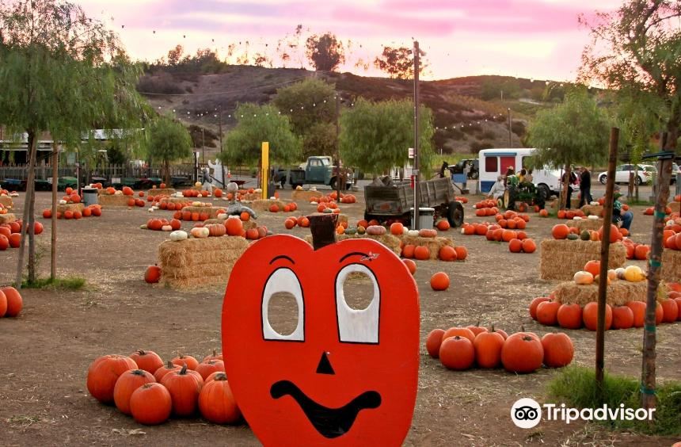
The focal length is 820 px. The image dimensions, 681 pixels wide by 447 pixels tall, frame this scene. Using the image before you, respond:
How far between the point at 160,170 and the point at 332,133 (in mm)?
16677

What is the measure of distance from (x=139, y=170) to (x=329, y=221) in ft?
162

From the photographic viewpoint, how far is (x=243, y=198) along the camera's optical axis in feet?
113

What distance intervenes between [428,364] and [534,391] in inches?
52.3

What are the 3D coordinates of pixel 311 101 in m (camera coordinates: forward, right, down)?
(79.06, -2.79, -11.81)

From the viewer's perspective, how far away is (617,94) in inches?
240

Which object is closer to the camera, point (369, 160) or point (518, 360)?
point (518, 360)

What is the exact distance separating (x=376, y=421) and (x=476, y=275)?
11.3 m

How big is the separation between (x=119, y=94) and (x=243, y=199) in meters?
22.1

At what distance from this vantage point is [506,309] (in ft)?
37.2

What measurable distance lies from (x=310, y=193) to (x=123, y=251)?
21715 millimetres

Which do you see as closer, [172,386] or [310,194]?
[172,386]

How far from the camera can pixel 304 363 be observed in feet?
13.6

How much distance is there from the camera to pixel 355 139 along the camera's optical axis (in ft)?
120

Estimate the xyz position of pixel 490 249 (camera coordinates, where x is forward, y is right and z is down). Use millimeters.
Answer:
(19578, 3588, 615)

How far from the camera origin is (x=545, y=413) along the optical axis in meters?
6.30

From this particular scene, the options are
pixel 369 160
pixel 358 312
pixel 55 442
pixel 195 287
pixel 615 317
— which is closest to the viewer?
pixel 358 312

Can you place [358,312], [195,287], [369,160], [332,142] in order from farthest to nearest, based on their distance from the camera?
[332,142] > [369,160] > [195,287] > [358,312]

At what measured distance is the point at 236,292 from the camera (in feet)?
14.1

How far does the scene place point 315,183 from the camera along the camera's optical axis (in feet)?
167

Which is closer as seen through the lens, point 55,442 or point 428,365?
point 55,442

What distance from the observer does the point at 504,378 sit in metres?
7.51

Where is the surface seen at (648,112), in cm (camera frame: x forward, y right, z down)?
(592, 222, -80)
